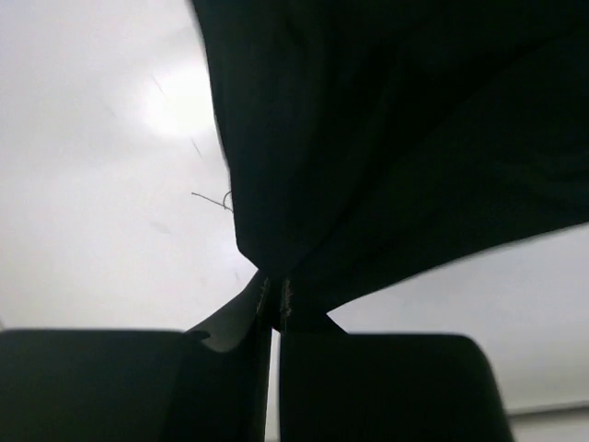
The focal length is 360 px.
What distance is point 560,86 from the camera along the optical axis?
0.637ft

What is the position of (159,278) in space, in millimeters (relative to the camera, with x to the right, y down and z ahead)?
(-105, 42, 280)

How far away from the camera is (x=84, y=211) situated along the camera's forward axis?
258 mm

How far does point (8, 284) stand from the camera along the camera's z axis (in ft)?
0.952

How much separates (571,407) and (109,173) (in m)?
0.423

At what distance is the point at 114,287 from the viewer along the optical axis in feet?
0.938

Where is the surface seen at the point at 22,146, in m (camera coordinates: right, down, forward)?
(-0.182, -0.052, 0.240)

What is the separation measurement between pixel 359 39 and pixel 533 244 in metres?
0.184

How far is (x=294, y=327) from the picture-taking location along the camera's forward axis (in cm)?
8.0

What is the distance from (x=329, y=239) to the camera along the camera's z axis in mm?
225

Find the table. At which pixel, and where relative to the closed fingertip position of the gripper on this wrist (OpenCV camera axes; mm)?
[175, 106], offset (-68, -90, 74)

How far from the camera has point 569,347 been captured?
290 millimetres

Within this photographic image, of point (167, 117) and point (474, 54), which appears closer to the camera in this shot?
point (474, 54)

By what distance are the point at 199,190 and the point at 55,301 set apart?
16.6cm

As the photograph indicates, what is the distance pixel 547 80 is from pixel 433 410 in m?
0.227

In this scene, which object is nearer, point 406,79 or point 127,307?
point 406,79

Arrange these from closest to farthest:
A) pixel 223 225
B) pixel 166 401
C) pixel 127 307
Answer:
pixel 166 401 → pixel 223 225 → pixel 127 307

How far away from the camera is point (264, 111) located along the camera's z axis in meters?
0.208
